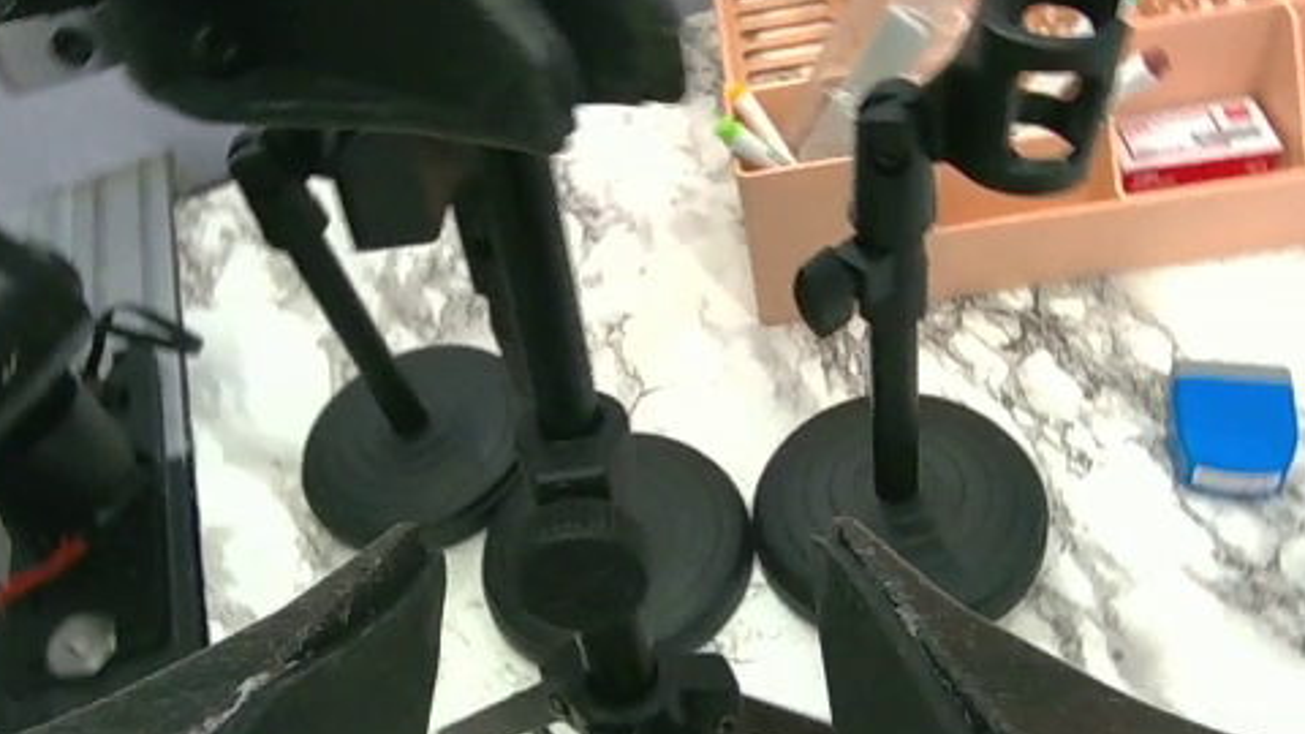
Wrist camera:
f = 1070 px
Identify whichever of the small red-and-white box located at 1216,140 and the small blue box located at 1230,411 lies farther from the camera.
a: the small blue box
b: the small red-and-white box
b
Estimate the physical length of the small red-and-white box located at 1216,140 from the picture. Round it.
3 in.
